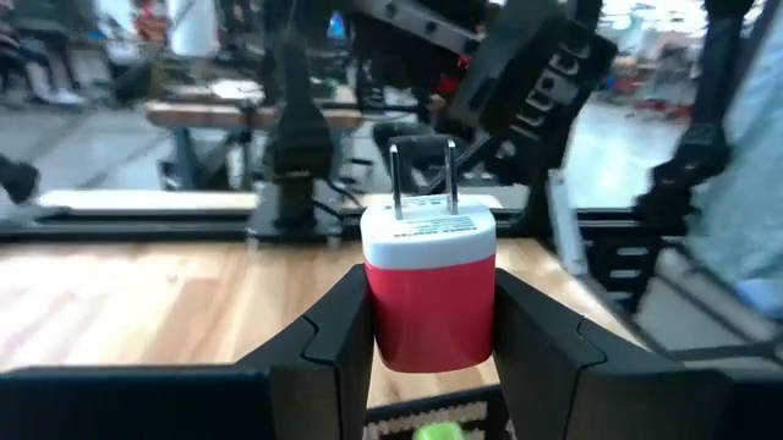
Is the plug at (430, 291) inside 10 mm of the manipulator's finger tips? no
